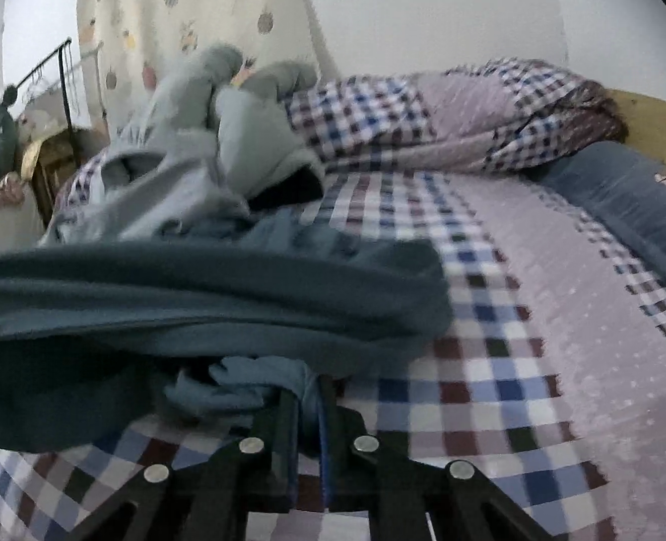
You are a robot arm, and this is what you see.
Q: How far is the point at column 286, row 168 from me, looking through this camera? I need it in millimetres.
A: It's about 510 millimetres away.
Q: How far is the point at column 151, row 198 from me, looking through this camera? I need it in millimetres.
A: It's about 294 millimetres away.
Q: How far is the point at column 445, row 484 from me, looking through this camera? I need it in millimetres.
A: It's about 58 millimetres away.
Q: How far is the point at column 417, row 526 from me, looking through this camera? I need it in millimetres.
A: It's about 44 millimetres away.
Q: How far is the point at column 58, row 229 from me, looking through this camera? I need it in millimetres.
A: It's about 323 millimetres away.
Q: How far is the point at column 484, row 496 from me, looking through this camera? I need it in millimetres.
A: It's about 50 millimetres away.
